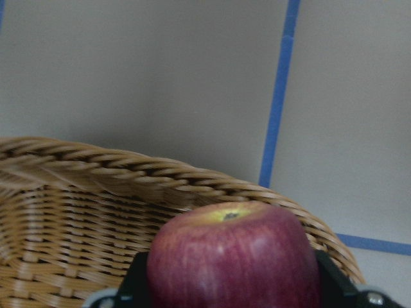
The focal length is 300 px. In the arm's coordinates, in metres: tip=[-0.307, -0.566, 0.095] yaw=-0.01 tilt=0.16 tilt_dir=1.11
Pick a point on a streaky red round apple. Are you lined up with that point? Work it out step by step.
Streaky red round apple: at (232, 256)
Where the gripper would land: (228, 261)
Offset right in the picture ≈ -0.002 m
Offset up in the picture ≈ 0.012 m
Picture right, in the arm's axes = (cos(yaw), sin(yaw)) = (cos(-0.01), sin(-0.01)) = (1.000, -0.010)
Picture up, in the arm's axes = (-sin(yaw), cos(yaw)) = (0.010, 1.000)
Move = offset right · picture right + offset up · picture up = -0.002 · (1.000, -0.010) + 0.012 · (0.010, 1.000) = (-0.002, 0.012) m
Target = tip + move = (-0.307, -0.566) + (-0.002, 0.012) = (-0.309, -0.554) m
Length of the move = √((-0.002)² + 0.012²) = 0.012 m
Lined up (within 0.02 m)? 0.012 < 0.02, so yes
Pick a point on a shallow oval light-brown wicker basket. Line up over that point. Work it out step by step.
Shallow oval light-brown wicker basket: at (70, 193)
Where the gripper would land: (228, 261)
Offset right in the picture ≈ -0.107 m
Offset up in the picture ≈ 0.032 m
Picture right, in the arm's axes = (cos(yaw), sin(yaw)) = (cos(-0.01), sin(-0.01)) = (1.000, -0.010)
Picture up, in the arm's axes = (-sin(yaw), cos(yaw)) = (0.010, 1.000)
Move = offset right · picture right + offset up · picture up = -0.107 · (1.000, -0.010) + 0.032 · (0.010, 1.000) = (-0.107, 0.033) m
Target = tip + move = (-0.307, -0.566) + (-0.107, 0.033) = (-0.414, -0.533) m
Length of the move = √((-0.107)² + 0.033²) = 0.112 m
Already lined up (within 0.02 m)? 0.112 ≥ 0.02, so no
